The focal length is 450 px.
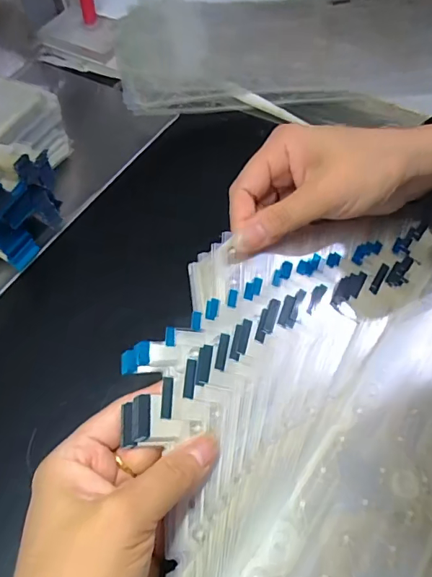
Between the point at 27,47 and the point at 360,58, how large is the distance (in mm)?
327

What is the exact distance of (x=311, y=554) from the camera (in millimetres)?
193

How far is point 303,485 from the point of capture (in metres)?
0.21

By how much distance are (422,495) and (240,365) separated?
0.351 ft

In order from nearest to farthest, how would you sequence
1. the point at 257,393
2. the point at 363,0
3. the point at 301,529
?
the point at 301,529 < the point at 257,393 < the point at 363,0

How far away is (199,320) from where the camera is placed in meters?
0.24

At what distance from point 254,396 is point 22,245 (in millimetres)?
188

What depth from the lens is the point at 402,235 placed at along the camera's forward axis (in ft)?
1.00

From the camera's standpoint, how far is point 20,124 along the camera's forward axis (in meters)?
0.33

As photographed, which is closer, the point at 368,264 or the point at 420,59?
the point at 368,264

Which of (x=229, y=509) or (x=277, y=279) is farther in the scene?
(x=277, y=279)

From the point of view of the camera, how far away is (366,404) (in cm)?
23.5

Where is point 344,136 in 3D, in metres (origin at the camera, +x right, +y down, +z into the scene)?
(0.071, -0.082, 0.255)

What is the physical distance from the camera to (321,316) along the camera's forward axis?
260 millimetres

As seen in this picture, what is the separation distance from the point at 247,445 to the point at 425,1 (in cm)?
50.7

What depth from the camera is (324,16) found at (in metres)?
0.49

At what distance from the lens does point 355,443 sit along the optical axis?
0.22 m

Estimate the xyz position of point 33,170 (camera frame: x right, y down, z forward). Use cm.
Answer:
(-12.0, -7.6, 29.9)

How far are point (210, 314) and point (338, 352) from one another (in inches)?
3.02

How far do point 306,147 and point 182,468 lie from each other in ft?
0.61

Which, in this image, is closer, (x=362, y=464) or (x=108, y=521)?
(x=108, y=521)

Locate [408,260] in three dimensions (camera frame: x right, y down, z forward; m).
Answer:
(0.122, -0.017, 0.290)

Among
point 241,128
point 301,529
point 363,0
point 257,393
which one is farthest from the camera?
point 363,0
